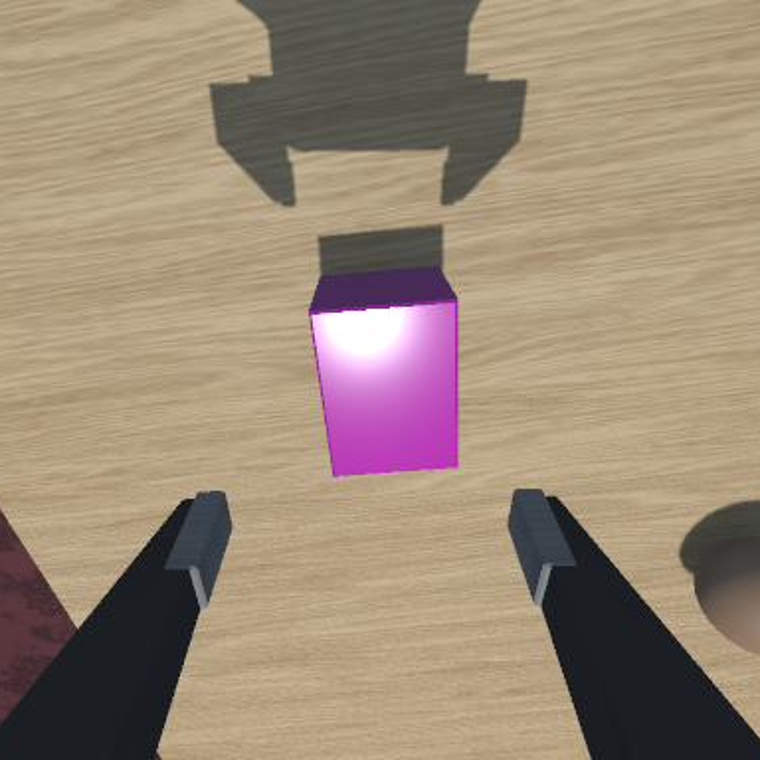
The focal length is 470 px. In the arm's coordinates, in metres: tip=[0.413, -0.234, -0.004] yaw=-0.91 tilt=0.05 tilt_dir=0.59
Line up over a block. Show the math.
Block: at (386, 369)
Where the gripper would land: (367, 345)
Gap right in the picture ≈ 0.007 m
Gap up in the picture ≈ -0.011 m
Picture right, in the arm's axes = (cos(yaw), sin(yaw)) = (cos(-0.91), sin(-0.91)) = (0.614, -0.790)
Picture up, in the arm's axes = (-sin(yaw), cos(yaw)) = (0.790, 0.614)
Move = gap right · picture right + gap up · picture up = 0.007 · (0.614, -0.790) + (-0.011) · (0.790, 0.614) = (-0.004, -0.012) m
Goal = tip + move = (0.413, -0.234) + (-0.004, -0.012) = (0.409, -0.246) m
Distance to move = √((-0.004)² + (-0.012)²) = 0.013 m
Lined up already (within 0.02 m)? 0.013 < 0.02, so yes
